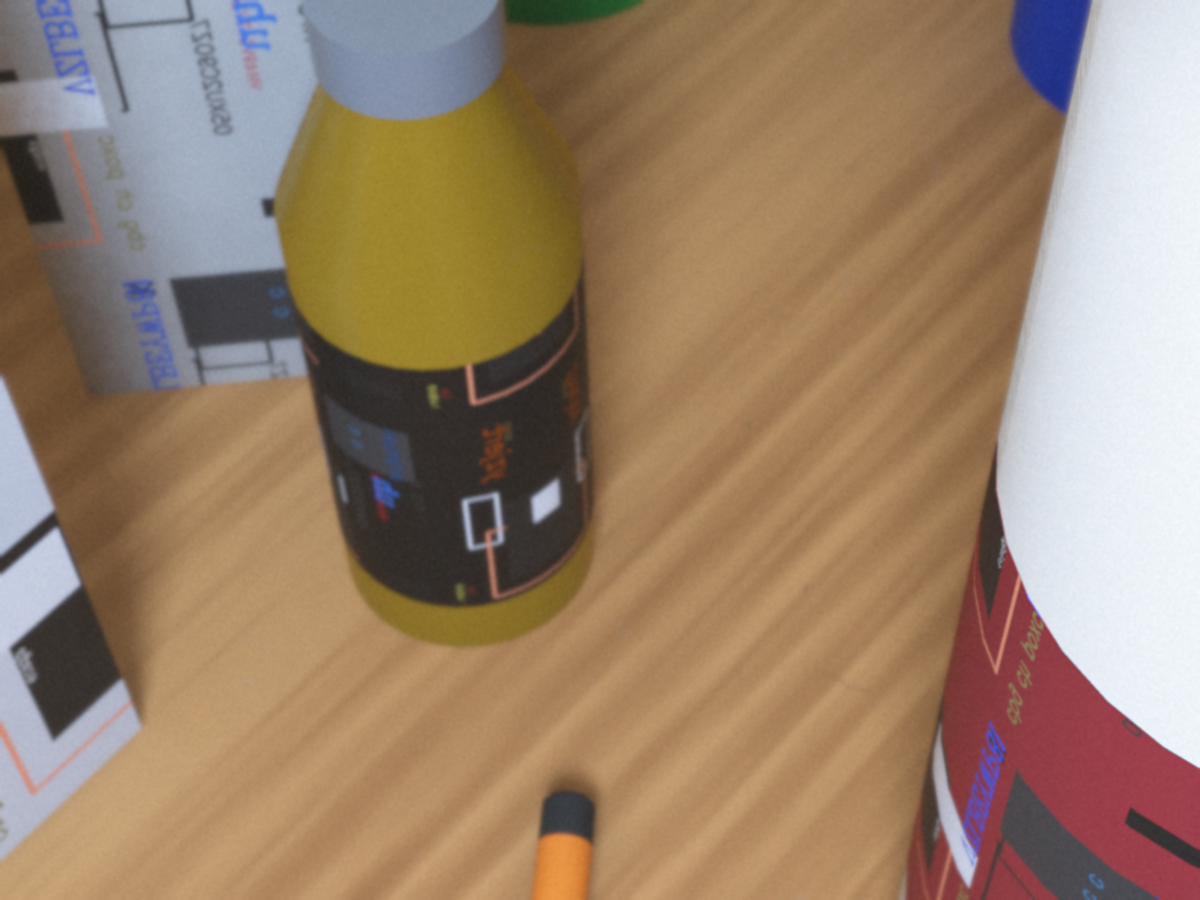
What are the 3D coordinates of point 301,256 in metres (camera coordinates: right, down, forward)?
(-0.048, -0.031, 0.343)

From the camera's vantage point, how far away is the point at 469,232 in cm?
33.3

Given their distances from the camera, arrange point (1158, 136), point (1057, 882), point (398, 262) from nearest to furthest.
point (1158, 136)
point (1057, 882)
point (398, 262)

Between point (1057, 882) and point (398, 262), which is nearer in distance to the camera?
point (1057, 882)

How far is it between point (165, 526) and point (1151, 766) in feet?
0.83

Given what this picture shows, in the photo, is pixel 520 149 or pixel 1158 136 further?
pixel 520 149

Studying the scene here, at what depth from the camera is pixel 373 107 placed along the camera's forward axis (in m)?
0.32

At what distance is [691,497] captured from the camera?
0.44 metres

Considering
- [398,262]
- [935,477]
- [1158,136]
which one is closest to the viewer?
[1158,136]

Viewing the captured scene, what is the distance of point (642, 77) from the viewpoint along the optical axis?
1.689 ft

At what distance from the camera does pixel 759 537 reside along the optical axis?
43.6cm

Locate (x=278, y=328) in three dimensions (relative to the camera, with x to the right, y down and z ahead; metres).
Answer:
(-0.067, -0.025, 0.449)

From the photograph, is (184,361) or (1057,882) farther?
(184,361)

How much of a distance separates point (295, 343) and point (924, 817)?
0.625 ft

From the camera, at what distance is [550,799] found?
1.286ft

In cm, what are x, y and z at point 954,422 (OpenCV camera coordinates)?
(7.5, -0.6, 45.2)

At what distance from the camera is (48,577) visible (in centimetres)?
36.1

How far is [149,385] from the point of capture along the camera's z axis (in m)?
0.46

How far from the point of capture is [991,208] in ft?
1.60

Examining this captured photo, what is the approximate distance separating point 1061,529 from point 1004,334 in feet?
0.79

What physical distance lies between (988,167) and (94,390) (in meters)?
0.21

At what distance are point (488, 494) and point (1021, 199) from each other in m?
0.17

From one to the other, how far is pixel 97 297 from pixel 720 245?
13.9 cm
